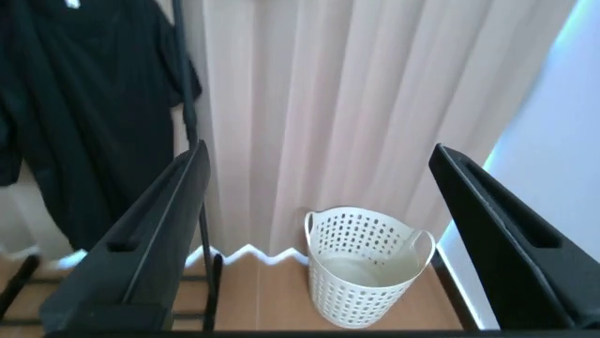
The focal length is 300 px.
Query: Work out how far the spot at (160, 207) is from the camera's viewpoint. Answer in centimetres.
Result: 10
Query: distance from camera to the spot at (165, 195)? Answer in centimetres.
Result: 10
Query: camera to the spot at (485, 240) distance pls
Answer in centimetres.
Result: 10
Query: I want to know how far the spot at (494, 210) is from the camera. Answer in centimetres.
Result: 9
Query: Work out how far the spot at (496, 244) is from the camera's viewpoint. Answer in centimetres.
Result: 10
